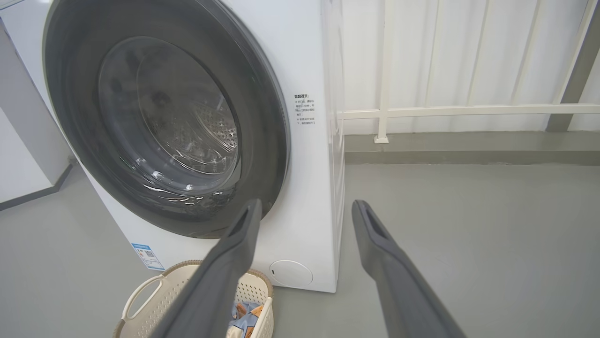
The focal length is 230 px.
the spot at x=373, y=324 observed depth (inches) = 19.5
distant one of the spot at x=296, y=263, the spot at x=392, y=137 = spot at x=392, y=137
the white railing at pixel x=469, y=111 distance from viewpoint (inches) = 38.7
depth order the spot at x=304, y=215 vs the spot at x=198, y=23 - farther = spot at x=304, y=215
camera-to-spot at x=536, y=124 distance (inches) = 39.6
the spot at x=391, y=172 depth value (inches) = 40.1
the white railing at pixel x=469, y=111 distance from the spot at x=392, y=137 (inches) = 13.1
